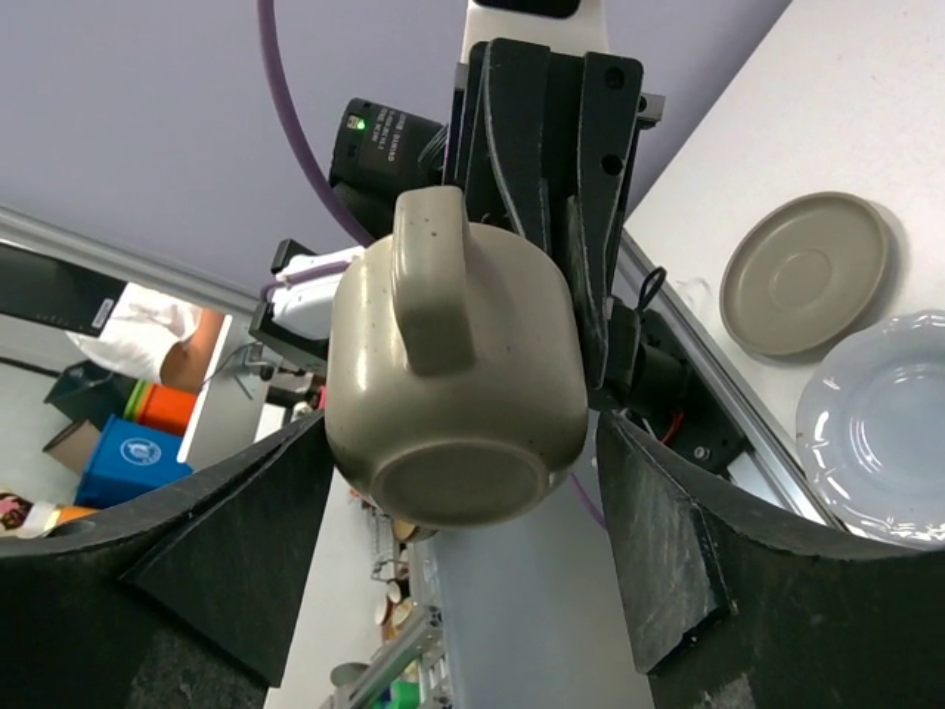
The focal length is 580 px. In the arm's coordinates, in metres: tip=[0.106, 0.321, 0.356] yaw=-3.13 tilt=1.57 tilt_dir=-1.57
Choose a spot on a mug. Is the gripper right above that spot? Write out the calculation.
Mug: at (458, 409)
Spot straight below the gripper: right of the image
Error right in the image ≈ 0.025 m (measured in the arm's xy plane; from this camera angle, the point appears left of the landing spot)
Error up in the image ≈ -0.015 m
Image right, in the arm's axes = (cos(yaw), sin(yaw)) = (cos(-3.13), sin(-3.13)) = (-1.000, -0.012)
Image up, in the arm's axes = (-sin(yaw), cos(yaw)) = (0.012, -1.000)
Move = error right * image right + error up * image up = 0.025 * (-1.000, -0.012) + (-0.015) * (0.012, -1.000) = (-0.025, 0.015) m
New position = tip + move = (0.106, 0.321) + (-0.025, 0.015) = (0.081, 0.336) m
Length of the move = sqrt((-0.025)^2 + 0.015^2) = 0.029 m
Lined up (within 0.02 m)? 0.029 >= 0.02, so no
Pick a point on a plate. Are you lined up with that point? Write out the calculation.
Plate: at (808, 269)
Spot straight below the gripper: right of the image
Error right in the image ≈ -0.020 m
Error up in the image ≈ 0.278 m
Image right, in the arm's axes = (cos(yaw), sin(yaw)) = (cos(-3.13), sin(-3.13)) = (-1.000, -0.012)
Image up, in the arm's axes = (-sin(yaw), cos(yaw)) = (0.012, -1.000)
Move = error right * image right + error up * image up = -0.020 * (-1.000, -0.012) + 0.278 * (0.012, -1.000) = (0.023, -0.278) m
New position = tip + move = (0.106, 0.321) + (0.023, -0.278) = (0.129, 0.043) m
Length of the move = sqrt(0.023^2 + (-0.278)^2) = 0.279 m
Lined up (within 0.02 m)? 0.279 >= 0.02, so no
